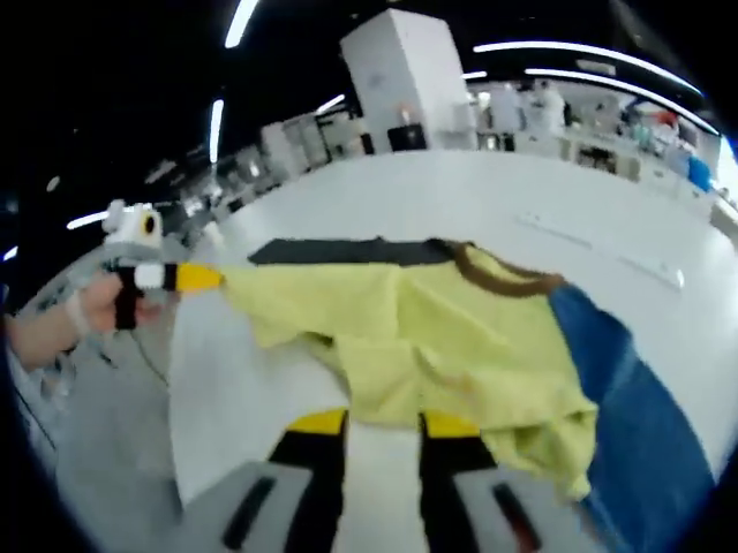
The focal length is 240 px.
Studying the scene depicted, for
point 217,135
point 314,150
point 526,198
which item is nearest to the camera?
point 526,198

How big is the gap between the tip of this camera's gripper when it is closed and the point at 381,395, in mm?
44

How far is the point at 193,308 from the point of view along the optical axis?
0.42 metres

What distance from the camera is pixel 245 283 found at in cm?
20.2

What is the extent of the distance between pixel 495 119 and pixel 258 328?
248.1cm

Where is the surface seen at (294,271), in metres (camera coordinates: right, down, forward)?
(-0.077, -0.024, 0.214)

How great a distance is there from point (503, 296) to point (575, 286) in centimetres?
8.7

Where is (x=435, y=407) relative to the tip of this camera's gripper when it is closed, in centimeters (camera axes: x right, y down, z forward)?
(2.8, 2.0, 2.5)

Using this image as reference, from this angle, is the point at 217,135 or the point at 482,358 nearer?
the point at 482,358

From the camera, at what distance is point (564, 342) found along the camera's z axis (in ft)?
0.52

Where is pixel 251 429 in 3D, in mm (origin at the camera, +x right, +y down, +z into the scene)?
(-117, 122, 179)

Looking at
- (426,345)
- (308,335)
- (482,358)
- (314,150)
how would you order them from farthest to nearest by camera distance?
(314,150) > (308,335) > (426,345) > (482,358)

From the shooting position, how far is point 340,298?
0.21m

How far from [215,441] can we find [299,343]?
147 millimetres

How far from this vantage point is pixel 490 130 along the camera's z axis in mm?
1729

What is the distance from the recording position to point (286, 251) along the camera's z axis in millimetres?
457

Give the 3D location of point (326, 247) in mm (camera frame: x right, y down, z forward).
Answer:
(-90, -87, 408)

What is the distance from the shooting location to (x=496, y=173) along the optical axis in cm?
51.9

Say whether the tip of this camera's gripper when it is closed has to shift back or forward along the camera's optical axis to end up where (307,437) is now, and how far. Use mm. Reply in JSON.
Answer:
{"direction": "back", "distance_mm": 46}

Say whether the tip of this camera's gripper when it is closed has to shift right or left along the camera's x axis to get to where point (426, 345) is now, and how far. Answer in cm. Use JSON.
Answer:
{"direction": "right", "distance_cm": 2.8}

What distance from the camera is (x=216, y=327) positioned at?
1.071 feet

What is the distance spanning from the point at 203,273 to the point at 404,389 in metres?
0.20

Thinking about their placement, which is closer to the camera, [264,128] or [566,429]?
[566,429]

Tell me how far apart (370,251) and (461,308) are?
16.6cm

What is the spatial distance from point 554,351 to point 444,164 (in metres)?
0.73

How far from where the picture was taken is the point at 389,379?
0.17m
